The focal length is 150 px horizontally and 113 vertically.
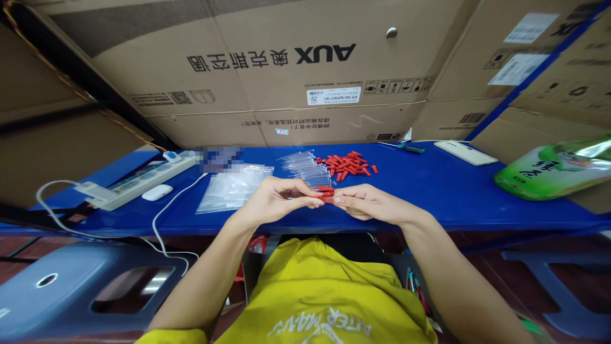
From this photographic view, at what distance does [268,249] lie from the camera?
22.83 inches

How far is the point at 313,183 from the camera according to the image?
408 mm

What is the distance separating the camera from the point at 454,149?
51.4 centimetres

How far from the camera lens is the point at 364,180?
0.447m

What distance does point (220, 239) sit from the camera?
0.230 meters

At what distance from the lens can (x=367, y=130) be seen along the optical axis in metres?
0.531

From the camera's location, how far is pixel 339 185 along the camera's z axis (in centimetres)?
40.9

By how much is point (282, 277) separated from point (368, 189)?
337 millimetres

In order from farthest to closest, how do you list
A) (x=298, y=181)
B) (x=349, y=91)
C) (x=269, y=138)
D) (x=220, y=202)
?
(x=269, y=138) > (x=349, y=91) > (x=220, y=202) > (x=298, y=181)

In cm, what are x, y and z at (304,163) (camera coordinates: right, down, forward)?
(-1.5, -4.2, 47.8)

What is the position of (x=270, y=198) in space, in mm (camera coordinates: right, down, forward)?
(-58, 49, 225)

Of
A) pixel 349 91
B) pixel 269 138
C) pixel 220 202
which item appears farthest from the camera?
pixel 269 138

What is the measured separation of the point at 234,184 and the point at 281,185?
0.793ft

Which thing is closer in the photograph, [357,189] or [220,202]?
[357,189]

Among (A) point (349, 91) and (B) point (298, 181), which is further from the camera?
(A) point (349, 91)

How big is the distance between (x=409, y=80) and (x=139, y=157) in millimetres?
902

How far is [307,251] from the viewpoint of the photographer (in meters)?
0.400

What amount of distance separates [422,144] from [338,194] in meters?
0.513

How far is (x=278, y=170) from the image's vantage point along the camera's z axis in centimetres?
46.3

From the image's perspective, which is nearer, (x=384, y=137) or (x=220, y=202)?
(x=220, y=202)

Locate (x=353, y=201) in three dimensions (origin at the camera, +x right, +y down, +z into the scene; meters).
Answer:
(0.068, 0.059, 0.238)

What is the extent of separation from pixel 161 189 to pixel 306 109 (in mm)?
502

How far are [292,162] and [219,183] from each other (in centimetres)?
21.8
